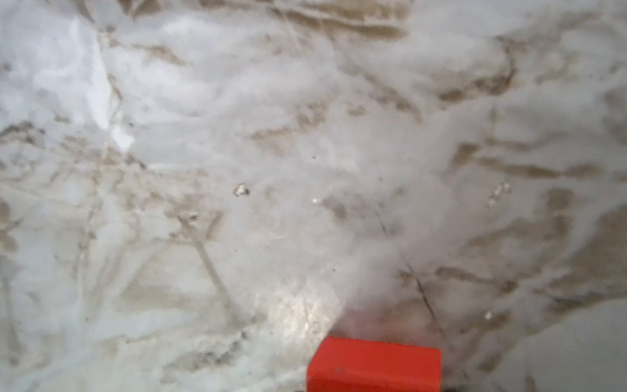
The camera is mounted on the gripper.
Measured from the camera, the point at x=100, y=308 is 5.0 in away.
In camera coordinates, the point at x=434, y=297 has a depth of 3.5 in.
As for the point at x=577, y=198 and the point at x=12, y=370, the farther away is the point at x=12, y=370.
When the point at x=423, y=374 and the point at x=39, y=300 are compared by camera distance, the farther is the point at x=39, y=300.
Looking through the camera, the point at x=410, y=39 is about 3.3 in away.
